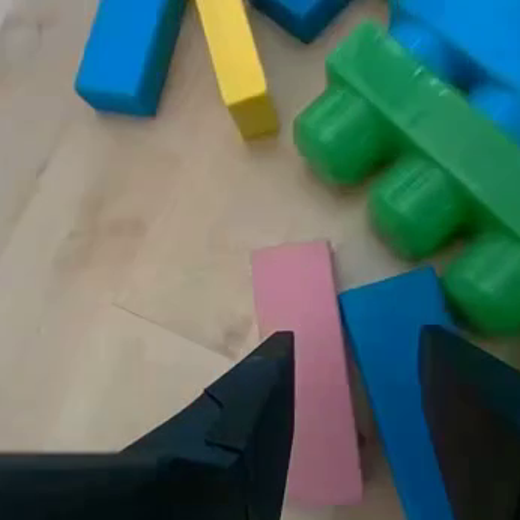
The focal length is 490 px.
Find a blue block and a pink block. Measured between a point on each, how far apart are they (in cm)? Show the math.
Blue block: pixel (128, 51), depth ≈ 16.1 cm
Pink block: pixel (295, 292), depth ≈ 14.4 cm
Offset across the image ≈ 9.7 cm
Depth offset = 16.1 − 14.4 = 1.7 cm
Distance = √(offset across the image² + depth offset²) = √(9.7² + 1.7²) = 9.8 cm
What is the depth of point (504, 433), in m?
0.07
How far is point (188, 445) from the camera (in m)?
0.06
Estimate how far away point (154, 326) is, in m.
0.16
